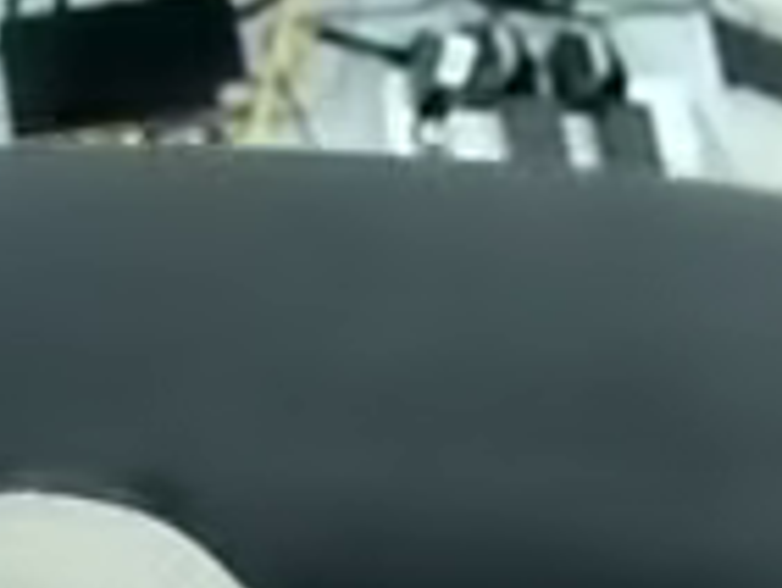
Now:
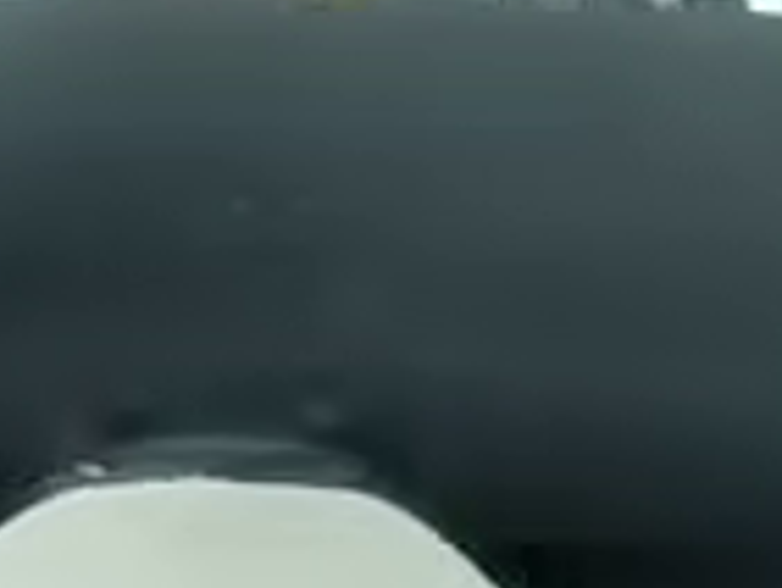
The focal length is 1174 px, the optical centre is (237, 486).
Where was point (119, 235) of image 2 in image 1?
[20, 345]
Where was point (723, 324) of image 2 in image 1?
[503, 425]
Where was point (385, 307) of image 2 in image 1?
[224, 408]
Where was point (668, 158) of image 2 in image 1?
[464, 291]
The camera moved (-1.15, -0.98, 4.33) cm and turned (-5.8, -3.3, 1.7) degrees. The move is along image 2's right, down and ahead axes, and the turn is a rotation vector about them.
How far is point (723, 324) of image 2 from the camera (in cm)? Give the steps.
In image 1: (503, 425)
Lens distortion: too large to triangulate
Estimated depth ≈ 15.9 cm
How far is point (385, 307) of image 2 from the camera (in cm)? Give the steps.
In image 1: (224, 408)
Lens distortion: small
Corrected for the turn = (224, 408) rotated by (5.8, 3.3, -1.7) degrees = (288, 287)
Shift in x = 288 - 385 = -97 px
Pixels from centre = 288 - 237 = 51 px
Depth = (focal length × move right - pixels from centre × move ahead) / shift = (1174 × (-1.15) - 51 × 4.33) / (-97) = (-1350.1 - 220.83) / (-97) = -1570.93 / (-97) = 16.2 cm
